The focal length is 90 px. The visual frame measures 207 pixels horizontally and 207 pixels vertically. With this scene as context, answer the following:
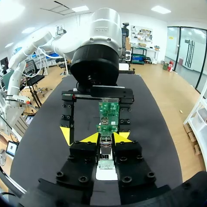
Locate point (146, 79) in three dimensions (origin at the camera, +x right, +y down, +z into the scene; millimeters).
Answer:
(1179, -642, 2234)

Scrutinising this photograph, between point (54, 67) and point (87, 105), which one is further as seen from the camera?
point (54, 67)

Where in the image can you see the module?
[105, 152]

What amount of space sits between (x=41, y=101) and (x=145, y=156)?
2.228 meters

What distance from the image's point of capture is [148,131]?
12.68 inches

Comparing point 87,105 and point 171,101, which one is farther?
point 171,101

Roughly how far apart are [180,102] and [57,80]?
339.2 centimetres

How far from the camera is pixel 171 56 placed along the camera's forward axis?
298.5 centimetres

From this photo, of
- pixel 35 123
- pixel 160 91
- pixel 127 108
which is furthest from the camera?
pixel 160 91

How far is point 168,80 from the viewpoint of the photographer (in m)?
2.201

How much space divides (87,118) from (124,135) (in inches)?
10.84

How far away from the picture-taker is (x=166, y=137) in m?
0.284

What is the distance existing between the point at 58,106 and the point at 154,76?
2.816m

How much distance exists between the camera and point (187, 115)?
1.172m

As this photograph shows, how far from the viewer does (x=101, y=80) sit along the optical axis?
0.136m

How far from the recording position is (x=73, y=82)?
2.187ft

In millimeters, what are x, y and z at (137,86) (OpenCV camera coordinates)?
(231, -116, 586)

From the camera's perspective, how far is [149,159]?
0.764ft
